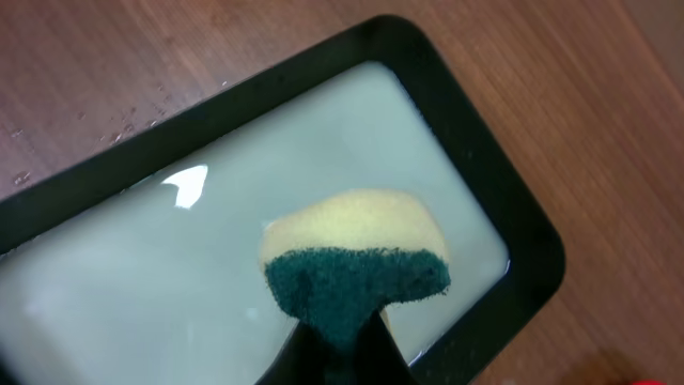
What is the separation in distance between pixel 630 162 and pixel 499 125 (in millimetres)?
132

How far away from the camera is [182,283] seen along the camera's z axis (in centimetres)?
18.0

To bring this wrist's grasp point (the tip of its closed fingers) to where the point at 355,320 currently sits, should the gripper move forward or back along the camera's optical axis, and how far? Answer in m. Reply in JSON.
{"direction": "back", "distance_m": 0.018}

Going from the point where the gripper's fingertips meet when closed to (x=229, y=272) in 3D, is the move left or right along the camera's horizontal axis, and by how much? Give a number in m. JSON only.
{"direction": "left", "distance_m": 0.060}

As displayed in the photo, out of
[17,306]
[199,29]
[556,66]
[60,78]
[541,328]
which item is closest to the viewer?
[17,306]

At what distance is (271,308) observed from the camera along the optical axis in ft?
0.622

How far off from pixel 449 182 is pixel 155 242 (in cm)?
18.1

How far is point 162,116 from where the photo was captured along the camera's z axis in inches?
7.66

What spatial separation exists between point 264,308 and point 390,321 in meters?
0.074

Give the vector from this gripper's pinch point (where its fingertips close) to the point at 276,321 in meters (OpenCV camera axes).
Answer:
(-0.035, 0.036, 0.094)

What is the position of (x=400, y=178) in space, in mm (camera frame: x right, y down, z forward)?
(38, -10, 226)

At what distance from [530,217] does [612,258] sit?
11.9 cm

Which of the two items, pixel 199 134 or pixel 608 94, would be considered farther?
pixel 608 94

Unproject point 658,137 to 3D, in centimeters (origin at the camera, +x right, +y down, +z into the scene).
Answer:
(28.3, -5.0, 30.7)

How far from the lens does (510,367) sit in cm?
22.6

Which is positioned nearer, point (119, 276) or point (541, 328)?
point (119, 276)

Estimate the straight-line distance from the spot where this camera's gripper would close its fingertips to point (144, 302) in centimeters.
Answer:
12.8

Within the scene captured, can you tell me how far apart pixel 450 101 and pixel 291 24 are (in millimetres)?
115

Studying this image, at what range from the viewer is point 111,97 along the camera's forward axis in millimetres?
189

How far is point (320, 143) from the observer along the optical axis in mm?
215

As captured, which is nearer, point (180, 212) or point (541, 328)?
point (180, 212)

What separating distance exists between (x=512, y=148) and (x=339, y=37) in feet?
0.512

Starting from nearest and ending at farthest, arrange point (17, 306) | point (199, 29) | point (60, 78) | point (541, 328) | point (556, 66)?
point (17, 306), point (60, 78), point (199, 29), point (541, 328), point (556, 66)

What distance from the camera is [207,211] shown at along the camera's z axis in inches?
7.47

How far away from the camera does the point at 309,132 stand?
215 millimetres

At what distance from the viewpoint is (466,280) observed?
0.223 meters

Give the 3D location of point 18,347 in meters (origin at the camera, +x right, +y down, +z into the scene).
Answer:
(-0.147, 0.070, 0.157)
